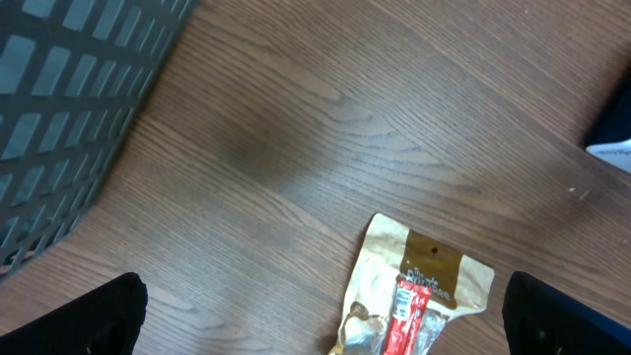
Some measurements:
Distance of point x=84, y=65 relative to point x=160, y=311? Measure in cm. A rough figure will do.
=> Approximately 28 cm.
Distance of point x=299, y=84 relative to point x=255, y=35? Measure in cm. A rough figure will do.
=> Approximately 6 cm.
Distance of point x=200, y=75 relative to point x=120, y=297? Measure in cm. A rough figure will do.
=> Approximately 28 cm.
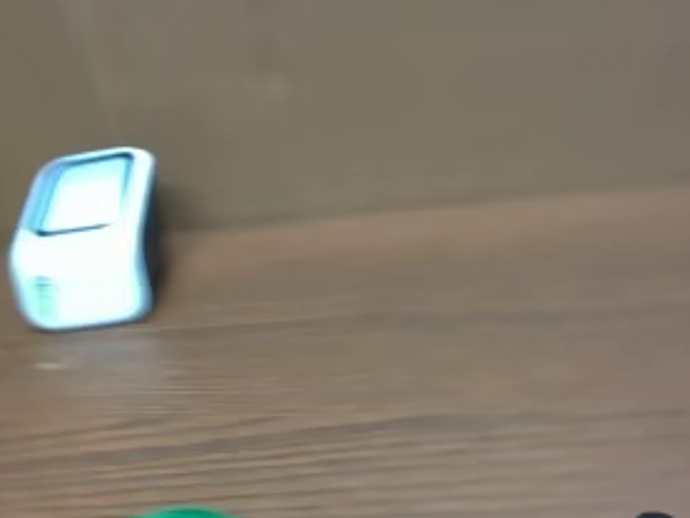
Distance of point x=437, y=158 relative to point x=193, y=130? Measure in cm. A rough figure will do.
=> Approximately 19 cm.
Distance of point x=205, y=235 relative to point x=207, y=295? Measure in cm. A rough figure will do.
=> Approximately 11 cm.
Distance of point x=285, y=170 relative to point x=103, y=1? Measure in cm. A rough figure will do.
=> Approximately 19 cm.
